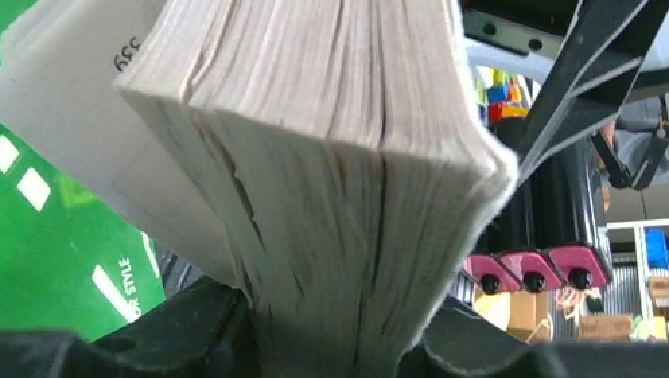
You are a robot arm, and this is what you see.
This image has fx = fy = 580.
[request] Could you check which is nearer to the camera, the surface at (277, 276) or the surface at (520, 191)?
[reply] the surface at (277, 276)
[request] Check whether the distance from the camera to the surface at (430, 353) exceeds 9cm.
[reply] no
[request] How far back from the lens is the surface at (117, 244)?
[reply] 31.0cm
[request] Give an estimate of the distance between the surface at (143, 12) and the surface at (520, 191).
[reply] 71.5cm
[request] Give me the range from the camera to the surface at (143, 12).
[reply] 10.3cm
